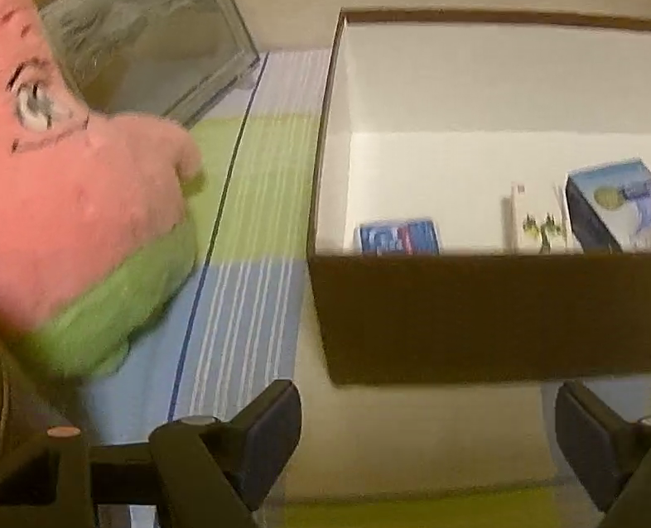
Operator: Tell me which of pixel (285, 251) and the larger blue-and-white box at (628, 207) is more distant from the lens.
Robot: Pixel (285, 251)
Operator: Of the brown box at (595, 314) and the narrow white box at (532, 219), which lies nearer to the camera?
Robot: The brown box
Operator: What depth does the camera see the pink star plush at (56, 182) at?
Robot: Roughly 11.7 inches
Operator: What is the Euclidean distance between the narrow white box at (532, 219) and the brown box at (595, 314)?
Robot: Roughly 4.8 inches
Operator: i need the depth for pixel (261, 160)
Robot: Roughly 19.7 inches
